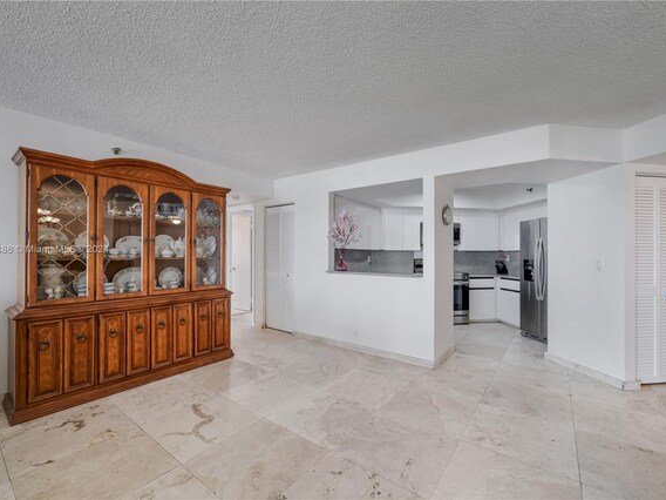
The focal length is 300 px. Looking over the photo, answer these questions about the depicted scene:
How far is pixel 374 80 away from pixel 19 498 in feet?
10.0

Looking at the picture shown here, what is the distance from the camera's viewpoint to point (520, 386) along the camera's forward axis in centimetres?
276

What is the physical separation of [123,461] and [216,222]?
237 centimetres

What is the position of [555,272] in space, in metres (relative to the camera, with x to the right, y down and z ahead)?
(2.56, 0.26, 3.40)

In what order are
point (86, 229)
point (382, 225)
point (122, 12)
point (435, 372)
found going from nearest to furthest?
point (122, 12) < point (86, 229) < point (435, 372) < point (382, 225)

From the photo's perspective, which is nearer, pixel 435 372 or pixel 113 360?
pixel 113 360

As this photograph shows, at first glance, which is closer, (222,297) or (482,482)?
(482,482)

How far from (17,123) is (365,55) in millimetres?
2888

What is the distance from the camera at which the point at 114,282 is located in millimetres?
2771

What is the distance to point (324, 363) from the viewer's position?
133 inches

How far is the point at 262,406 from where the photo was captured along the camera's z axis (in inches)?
94.4

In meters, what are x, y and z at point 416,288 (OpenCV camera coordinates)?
(0.96, 0.44, 3.37)

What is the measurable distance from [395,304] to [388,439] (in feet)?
5.65

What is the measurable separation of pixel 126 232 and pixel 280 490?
257 cm

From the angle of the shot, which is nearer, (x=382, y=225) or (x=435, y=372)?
(x=435, y=372)

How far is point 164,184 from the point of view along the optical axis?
2.99 meters

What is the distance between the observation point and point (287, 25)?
1486 mm

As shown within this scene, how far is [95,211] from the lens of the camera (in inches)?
100

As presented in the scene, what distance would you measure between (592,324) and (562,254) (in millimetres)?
781

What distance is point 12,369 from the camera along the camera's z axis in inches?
90.5

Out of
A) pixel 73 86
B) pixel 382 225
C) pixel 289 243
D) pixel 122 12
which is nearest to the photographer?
pixel 122 12

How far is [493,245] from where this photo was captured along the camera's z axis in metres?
5.68

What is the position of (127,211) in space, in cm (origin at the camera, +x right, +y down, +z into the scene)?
(-196, -36, 283)
